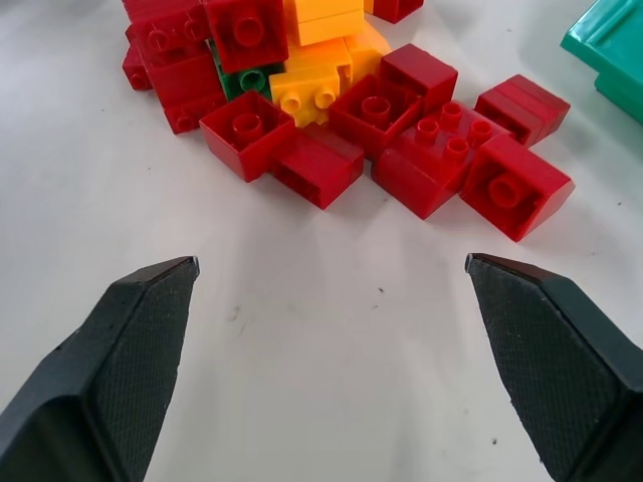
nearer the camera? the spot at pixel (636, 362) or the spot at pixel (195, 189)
The spot at pixel (636, 362) is closer to the camera.
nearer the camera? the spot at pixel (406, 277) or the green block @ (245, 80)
The spot at pixel (406, 277) is closer to the camera.
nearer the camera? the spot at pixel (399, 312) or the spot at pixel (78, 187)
The spot at pixel (399, 312) is closer to the camera.
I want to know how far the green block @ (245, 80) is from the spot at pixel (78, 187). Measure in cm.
They're about 9.1 cm apart.
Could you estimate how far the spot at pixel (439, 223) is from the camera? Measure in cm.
About 16.3 cm.
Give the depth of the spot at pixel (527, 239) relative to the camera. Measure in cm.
Maybe 15.7 cm.
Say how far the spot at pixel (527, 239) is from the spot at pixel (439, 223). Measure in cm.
3.5 cm
